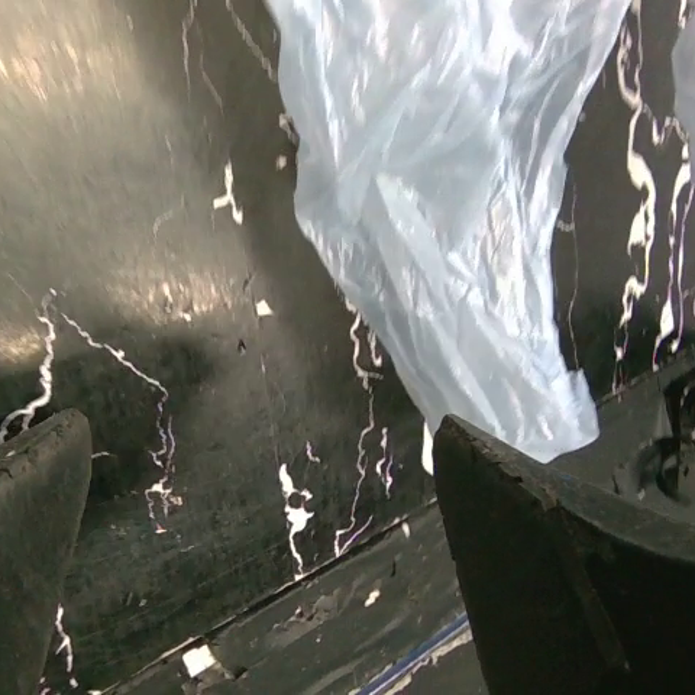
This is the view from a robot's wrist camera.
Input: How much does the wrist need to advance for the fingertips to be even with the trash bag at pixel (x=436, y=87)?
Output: ~9.5 centimetres.
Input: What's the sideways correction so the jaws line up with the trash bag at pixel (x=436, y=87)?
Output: Right 5.1 centimetres.
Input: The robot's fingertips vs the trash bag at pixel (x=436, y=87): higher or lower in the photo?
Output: Lower.
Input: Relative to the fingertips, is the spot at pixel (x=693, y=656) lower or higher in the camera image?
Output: Lower.
